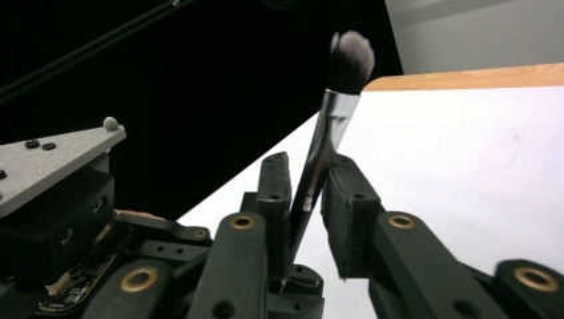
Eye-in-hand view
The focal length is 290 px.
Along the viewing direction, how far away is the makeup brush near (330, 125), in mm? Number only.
82
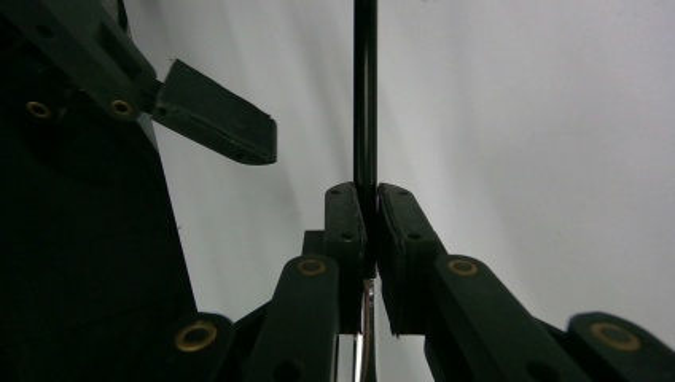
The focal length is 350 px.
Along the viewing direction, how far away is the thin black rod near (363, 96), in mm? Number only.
88
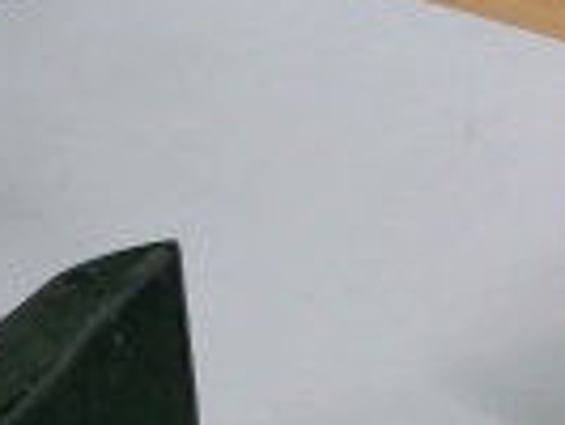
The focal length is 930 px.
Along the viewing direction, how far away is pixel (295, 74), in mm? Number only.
497
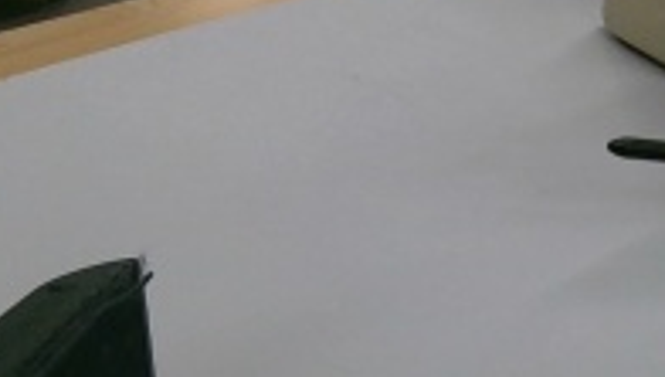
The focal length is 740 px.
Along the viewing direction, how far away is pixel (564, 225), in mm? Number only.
295
